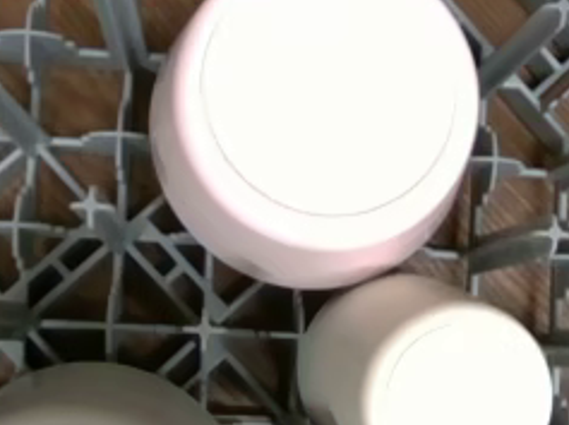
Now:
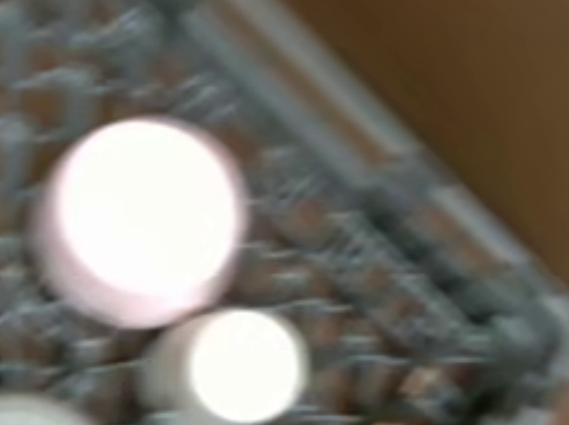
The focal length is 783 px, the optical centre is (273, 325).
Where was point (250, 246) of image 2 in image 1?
[491, 159]
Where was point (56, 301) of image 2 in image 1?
[184, 233]
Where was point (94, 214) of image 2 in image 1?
[230, 114]
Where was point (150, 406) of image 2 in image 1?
[307, 410]
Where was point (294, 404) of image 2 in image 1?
hidden
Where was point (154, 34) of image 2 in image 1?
out of view
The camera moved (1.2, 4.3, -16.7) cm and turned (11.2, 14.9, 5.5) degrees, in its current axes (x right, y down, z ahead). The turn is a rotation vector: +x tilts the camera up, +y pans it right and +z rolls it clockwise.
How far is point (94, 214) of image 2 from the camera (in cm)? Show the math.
In image 1: (230, 114)
Lens distortion: small
Corrected for the turn = (230, 114) rotated by (-11.2, -14.9, -5.5) degrees = (9, 281)
Disparity in x = 9 - 94 = -85 px
Pixels from centre = 9 - 273 = -264 px
Depth = (focal length * move right - pixels from centre * move ahead) / disparity = (783 * 1.2 - (-264) * (-16.7)) / (-85) = (939.6 - 4408.8) / (-85) = -3469.2 / (-85) = 40.8 cm
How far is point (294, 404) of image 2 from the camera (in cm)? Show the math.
In image 1: hidden, so can't triangulate
Depth by eye ~ 50.0 cm
